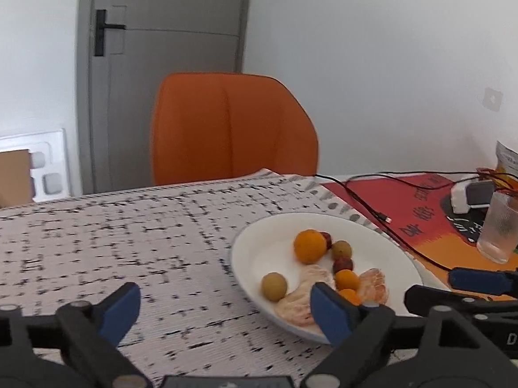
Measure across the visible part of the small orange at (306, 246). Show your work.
Actual span ≈ 3.6 cm
Endpoints: (294, 248), (326, 244)
Span in pixels = sqrt((326 - 294)^2 + (248 - 244)^2) = 32 px
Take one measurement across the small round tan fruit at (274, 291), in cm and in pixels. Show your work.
Actual span ≈ 2.8 cm
Endpoints: (274, 272), (274, 302)
Span in pixels = 302 - 272 = 30 px
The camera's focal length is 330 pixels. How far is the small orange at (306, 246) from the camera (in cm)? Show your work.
Depth = focal length * actual span / span in pixels = 330 * 3.6 / 32 = 37.1 cm
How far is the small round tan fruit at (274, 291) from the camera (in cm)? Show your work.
Depth = focal length * actual span / span in pixels = 330 * 2.8 / 30 = 30.8 cm
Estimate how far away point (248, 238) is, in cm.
35.3
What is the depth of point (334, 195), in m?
0.527
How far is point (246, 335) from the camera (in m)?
0.275
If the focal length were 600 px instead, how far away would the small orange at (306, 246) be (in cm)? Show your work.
Depth = focal length * actual span / span in pixels = 600 * 3.6 / 32 = 67.5 cm
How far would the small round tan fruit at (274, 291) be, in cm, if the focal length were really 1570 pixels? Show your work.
Depth = focal length * actual span / span in pixels = 1570 * 2.8 / 30 = 146.5 cm
